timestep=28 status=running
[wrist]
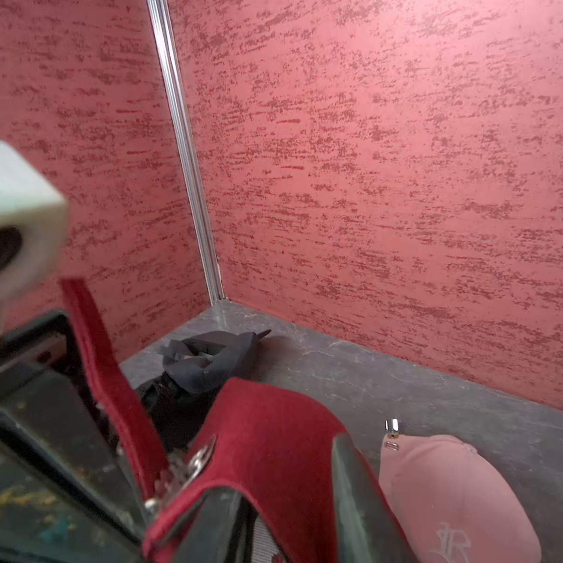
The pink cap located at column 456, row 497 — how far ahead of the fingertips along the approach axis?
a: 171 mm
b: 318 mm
a

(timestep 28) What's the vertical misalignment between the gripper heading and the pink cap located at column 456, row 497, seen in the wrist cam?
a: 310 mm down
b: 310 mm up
a

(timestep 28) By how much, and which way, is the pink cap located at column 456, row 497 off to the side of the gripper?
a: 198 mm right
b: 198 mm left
a

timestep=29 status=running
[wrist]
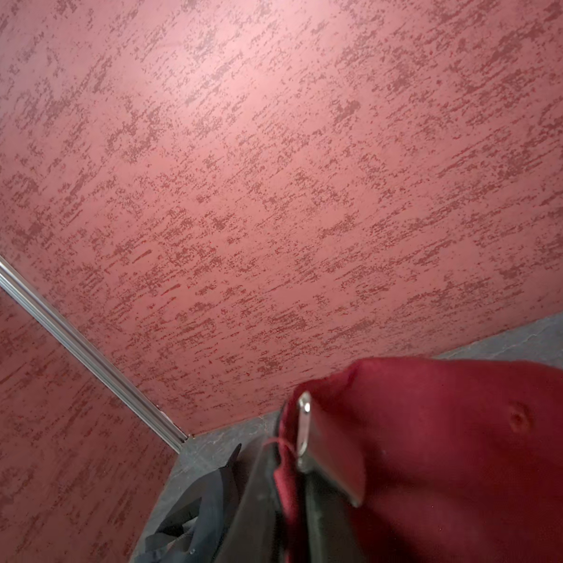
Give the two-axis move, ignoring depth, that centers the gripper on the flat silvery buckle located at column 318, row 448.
6 mm right and 15 mm up

